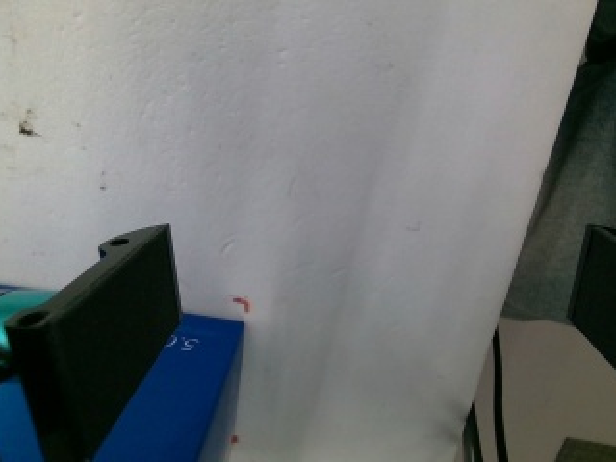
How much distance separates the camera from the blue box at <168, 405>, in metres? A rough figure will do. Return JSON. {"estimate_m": 0.17}
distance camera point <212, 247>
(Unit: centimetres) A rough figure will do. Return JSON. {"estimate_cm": 22}
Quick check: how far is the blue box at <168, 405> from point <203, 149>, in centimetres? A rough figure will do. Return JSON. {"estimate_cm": 12}
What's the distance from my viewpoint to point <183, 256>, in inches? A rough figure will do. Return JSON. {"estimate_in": 9}
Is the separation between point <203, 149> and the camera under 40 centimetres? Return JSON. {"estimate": true}
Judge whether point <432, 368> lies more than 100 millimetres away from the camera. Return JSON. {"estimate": true}
